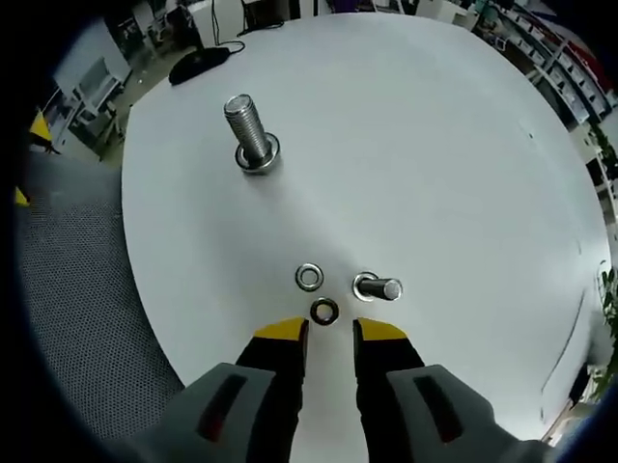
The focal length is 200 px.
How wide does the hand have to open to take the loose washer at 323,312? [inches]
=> 0.7 inches
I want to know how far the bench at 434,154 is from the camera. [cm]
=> 16.0 centimeters
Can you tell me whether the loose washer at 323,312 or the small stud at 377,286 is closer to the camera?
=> the small stud
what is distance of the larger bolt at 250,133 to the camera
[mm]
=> 115 millimeters
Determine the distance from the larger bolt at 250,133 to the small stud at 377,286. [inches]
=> 4.6 inches
